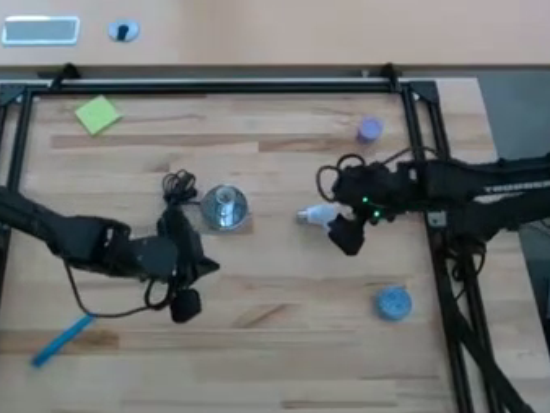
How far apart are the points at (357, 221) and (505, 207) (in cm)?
23.7
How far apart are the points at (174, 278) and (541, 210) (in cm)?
58.3
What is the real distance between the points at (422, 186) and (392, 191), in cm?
4.6
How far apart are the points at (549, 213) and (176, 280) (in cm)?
59.3
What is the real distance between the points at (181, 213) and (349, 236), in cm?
29.3
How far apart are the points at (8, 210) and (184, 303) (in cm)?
29.9
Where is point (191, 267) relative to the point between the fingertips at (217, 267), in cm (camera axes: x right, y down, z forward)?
-4.4, -1.3, -6.1
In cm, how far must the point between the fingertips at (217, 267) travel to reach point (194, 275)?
7.7
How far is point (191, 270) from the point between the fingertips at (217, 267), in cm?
7.8
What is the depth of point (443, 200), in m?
0.773
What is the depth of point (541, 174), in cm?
71.4
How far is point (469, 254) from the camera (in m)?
0.929
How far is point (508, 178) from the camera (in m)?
0.734
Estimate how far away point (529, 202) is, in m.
0.820
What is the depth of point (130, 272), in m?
0.753
